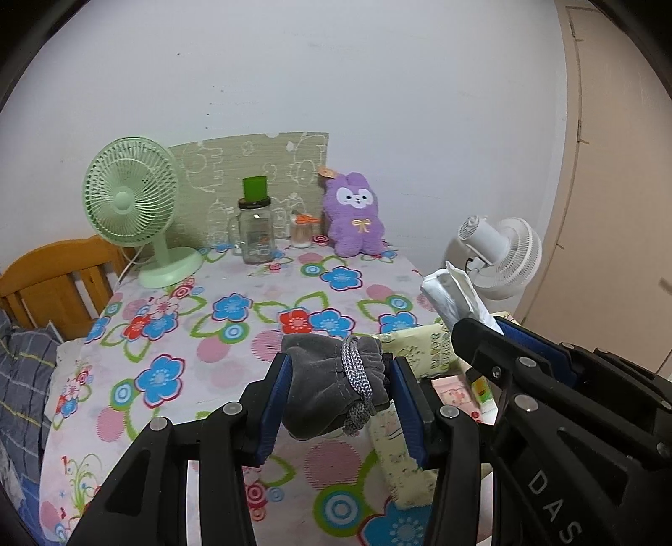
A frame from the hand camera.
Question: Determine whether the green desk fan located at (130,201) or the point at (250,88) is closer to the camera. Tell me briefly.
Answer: The green desk fan located at (130,201) sits closer.

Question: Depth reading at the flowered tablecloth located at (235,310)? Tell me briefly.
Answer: Approximately 16.4 inches.

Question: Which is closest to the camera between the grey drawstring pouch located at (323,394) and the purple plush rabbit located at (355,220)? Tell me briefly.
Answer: The grey drawstring pouch is closer to the camera.

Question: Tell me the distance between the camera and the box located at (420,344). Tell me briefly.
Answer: That's 10.0 inches.

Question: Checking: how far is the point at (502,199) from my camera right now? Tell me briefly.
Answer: About 31.6 inches from the camera.

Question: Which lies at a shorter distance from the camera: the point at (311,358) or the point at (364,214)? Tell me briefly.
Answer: Pretty sure it's the point at (311,358).

